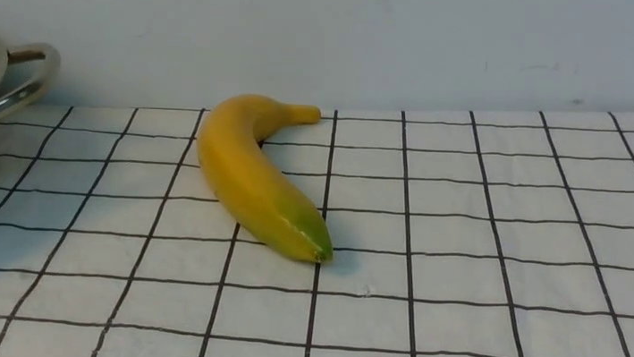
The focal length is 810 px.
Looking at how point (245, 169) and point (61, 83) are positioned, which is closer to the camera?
point (245, 169)

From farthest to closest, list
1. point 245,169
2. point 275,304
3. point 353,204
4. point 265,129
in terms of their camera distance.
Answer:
point 265,129
point 353,204
point 245,169
point 275,304

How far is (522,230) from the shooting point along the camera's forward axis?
18.54 inches

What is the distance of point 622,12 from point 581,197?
0.483 feet

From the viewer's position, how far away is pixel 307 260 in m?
0.438

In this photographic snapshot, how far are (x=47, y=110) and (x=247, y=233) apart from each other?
8.87 inches

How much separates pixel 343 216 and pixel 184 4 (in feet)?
0.658

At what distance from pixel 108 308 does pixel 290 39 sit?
0.258 metres

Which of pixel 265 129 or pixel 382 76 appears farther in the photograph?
pixel 382 76

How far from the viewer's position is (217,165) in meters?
0.471

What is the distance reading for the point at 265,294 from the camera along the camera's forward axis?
412 mm

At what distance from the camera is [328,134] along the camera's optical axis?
22.56 inches

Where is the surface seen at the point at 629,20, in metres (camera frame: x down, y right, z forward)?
(-0.107, 0.211, 0.575)

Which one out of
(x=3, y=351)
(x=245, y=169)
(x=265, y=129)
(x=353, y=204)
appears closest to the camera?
(x=3, y=351)

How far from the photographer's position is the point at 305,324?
15.45 inches

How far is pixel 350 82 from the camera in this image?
0.598m

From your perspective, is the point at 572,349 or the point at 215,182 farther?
the point at 215,182

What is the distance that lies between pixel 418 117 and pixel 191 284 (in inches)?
9.78

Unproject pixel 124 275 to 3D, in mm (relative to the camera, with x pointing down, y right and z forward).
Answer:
(51, -102, 424)

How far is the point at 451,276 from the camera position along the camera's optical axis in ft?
1.411

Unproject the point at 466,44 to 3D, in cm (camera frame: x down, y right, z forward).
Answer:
(-9.4, 10.4, 58.3)

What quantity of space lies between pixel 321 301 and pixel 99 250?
0.130 m

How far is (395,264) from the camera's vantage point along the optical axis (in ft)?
1.439
